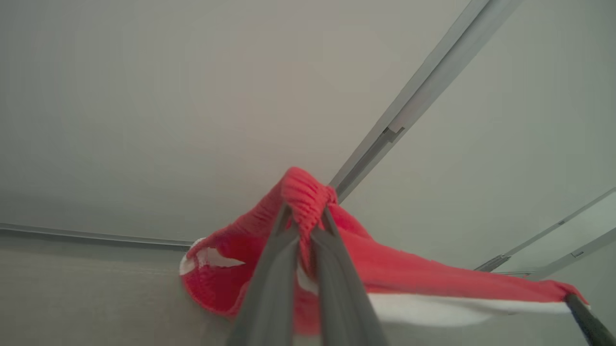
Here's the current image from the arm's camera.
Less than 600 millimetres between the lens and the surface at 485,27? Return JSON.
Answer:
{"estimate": true}
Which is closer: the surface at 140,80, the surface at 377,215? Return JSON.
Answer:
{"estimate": "surface at 140,80"}
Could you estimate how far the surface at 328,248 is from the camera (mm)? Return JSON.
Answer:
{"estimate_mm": 74}
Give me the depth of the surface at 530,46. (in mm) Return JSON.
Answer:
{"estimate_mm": 346}
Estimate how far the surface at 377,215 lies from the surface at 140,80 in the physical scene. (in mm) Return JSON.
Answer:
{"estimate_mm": 518}
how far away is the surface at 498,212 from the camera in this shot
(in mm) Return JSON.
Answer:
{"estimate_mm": 671}
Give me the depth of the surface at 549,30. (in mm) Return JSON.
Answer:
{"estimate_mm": 331}
